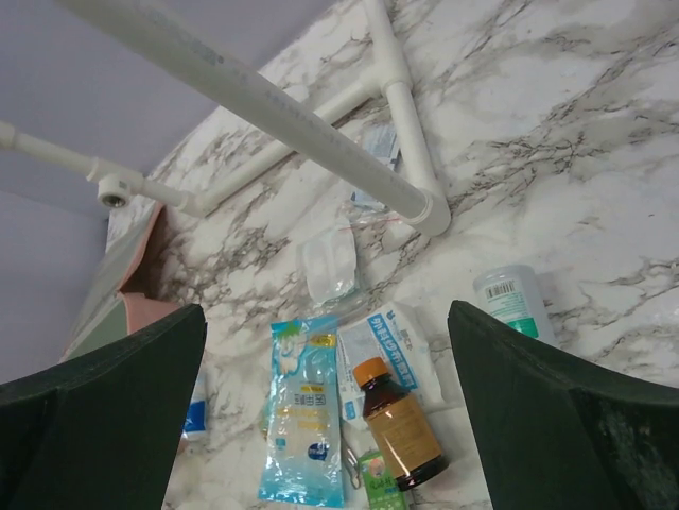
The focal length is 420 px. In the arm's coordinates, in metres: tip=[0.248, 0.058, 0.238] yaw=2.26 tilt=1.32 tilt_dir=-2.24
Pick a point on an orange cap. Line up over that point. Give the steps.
Orange cap: pixel (373, 367)
Going straight down, the gripper lands at: (525, 365)
Error right in the picture: about -0.108 m
Error up in the picture: about 0.003 m
Picture right, in the arm's axes = (cos(yaw), sin(yaw)) = (cos(2.26), sin(2.26)) = (-0.636, 0.772)
Picture up, in the arm's axes = (-sin(yaw), cos(yaw)) = (-0.772, -0.636)
Move = error right * picture right + error up * picture up = -0.108 * (-0.636, 0.772) + 0.003 * (-0.772, -0.636) = (0.066, -0.085) m
New position = tip + move = (0.248, 0.058) + (0.066, -0.085) = (0.314, -0.027) m
Distance to move = sqrt(0.066^2 + (-0.085)^2) = 0.108 m
Lined up before the move (within 0.02 m)? 0.108 >= 0.02, so no
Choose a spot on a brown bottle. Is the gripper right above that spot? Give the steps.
Brown bottle: pixel (406, 441)
Going straight down, the gripper lands at: (525, 365)
Error right in the picture: about -0.082 m
Error up in the picture: about -0.053 m
Picture right, in the arm's axes = (cos(yaw), sin(yaw)) = (cos(2.26), sin(2.26)) = (-0.636, 0.772)
Picture up, in the arm's axes = (-sin(yaw), cos(yaw)) = (-0.772, -0.636)
Move = error right * picture right + error up * picture up = -0.082 * (-0.636, 0.772) + (-0.053) * (-0.772, -0.636) = (0.093, -0.030) m
New position = tip + move = (0.248, 0.058) + (0.093, -0.030) = (0.341, 0.028) m
Distance to move = sqrt(0.093^2 + (-0.030)^2) = 0.098 m
Lined up (within 0.02 m)? 0.098 >= 0.02, so no
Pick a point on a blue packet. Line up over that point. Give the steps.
Blue packet: pixel (302, 470)
Going straight down, the gripper lands at: (525, 365)
Error right in the picture: about -0.212 m
Error up in the picture: about -0.083 m
Picture right, in the arm's axes = (cos(yaw), sin(yaw)) = (cos(2.26), sin(2.26)) = (-0.636, 0.772)
Picture up, in the arm's axes = (-sin(yaw), cos(yaw)) = (-0.772, -0.636)
Move = error right * picture right + error up * picture up = -0.212 * (-0.636, 0.772) + (-0.083) * (-0.772, -0.636) = (0.199, -0.111) m
New position = tip + move = (0.248, 0.058) + (0.199, -0.111) = (0.447, -0.053) m
Distance to move = sqrt(0.199^2 + (-0.111)^2) = 0.228 m
Lined up before the move (within 0.02 m)? 0.228 >= 0.02, so no
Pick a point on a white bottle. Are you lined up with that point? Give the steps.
White bottle: pixel (507, 292)
Going straight down, the gripper lands at: (525, 365)
Error right in the picture: about 0.008 m, after correcting for the viewing angle (in raw pixels, the point is left of the landing spot)
Error up in the picture: about 0.045 m
Picture right, in the arm's axes = (cos(yaw), sin(yaw)) = (cos(2.26), sin(2.26)) = (-0.636, 0.772)
Picture up, in the arm's axes = (-sin(yaw), cos(yaw)) = (-0.772, -0.636)
Move = error right * picture right + error up * picture up = 0.008 * (-0.636, 0.772) + 0.045 * (-0.772, -0.636) = (-0.040, -0.022) m
New position = tip + move = (0.248, 0.058) + (-0.040, -0.022) = (0.208, 0.036) m
Distance to move = sqrt((-0.040)^2 + (-0.022)^2) = 0.046 m
Lined up (within 0.02 m)? 0.046 >= 0.02, so no
